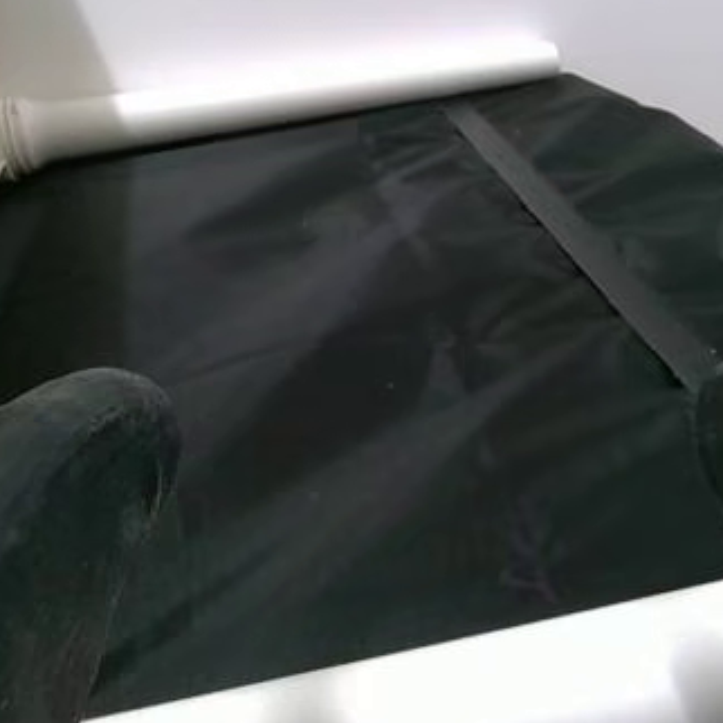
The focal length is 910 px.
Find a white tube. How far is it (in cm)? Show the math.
Pixel: (46, 133)
Opposite edges: (4, 136), (558, 65)
Apparent size = sqrt((558 - 4)^2 + (136 - 65)^2) = 559 px
Actual size: about 37.4 cm
Distance = focal length * actual size / apparent size = 910 * 37.4 / 559 = 60.9 cm
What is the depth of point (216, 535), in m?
0.280
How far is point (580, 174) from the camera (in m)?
0.505
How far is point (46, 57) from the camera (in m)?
0.575
